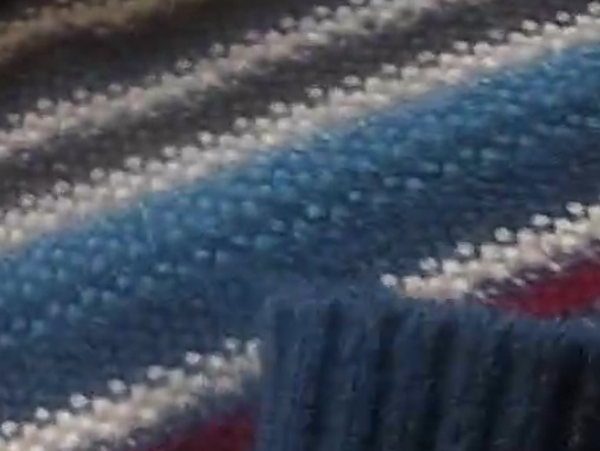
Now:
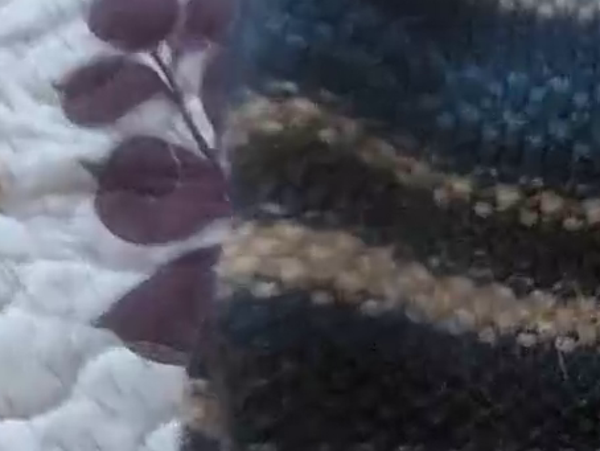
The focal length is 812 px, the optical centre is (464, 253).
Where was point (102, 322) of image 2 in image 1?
out of view
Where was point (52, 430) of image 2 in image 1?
out of view
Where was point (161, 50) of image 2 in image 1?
out of view
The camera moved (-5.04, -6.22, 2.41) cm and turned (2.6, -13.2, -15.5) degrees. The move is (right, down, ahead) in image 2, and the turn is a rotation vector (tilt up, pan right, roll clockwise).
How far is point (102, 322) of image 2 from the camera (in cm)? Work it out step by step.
Same point in image 1: out of view, so can't triangulate
Estimated depth ~ 13.8 cm
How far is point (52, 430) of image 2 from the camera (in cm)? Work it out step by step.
Same point in image 1: out of view, so can't triangulate
Estimated depth ~ 13.0 cm
